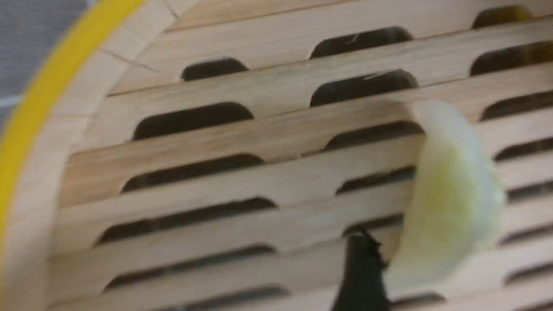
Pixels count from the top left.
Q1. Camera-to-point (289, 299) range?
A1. Roughly 15.1 cm.

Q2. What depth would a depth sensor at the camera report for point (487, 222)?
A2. It's roughly 12.9 cm from the lens.

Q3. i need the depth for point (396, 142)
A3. Close to 15.0 cm.

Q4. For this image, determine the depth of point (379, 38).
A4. 14.9 cm or so.

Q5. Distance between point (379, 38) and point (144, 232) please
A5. Somewhere around 9.7 cm.

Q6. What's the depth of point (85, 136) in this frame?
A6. Its depth is about 13.9 cm.

